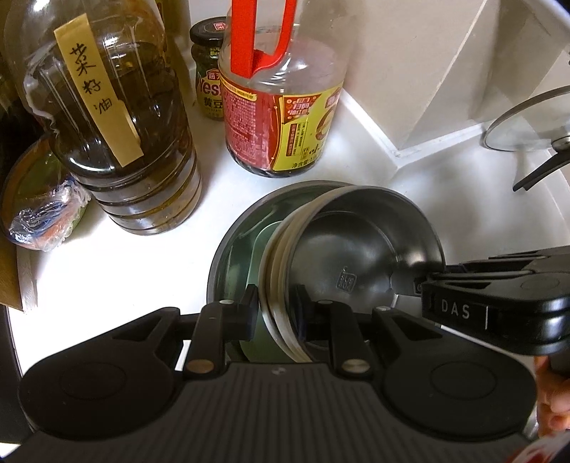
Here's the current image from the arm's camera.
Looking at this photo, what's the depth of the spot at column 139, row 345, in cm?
approx. 6.3 centimetres
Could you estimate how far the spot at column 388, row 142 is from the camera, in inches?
approx. 10.0 inches
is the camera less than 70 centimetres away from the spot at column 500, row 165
yes
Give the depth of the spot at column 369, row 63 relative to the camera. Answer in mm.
approx. 223 millimetres
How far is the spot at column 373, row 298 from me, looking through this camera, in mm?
approx. 185 millimetres
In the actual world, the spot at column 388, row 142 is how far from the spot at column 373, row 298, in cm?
approx. 16.5 centimetres
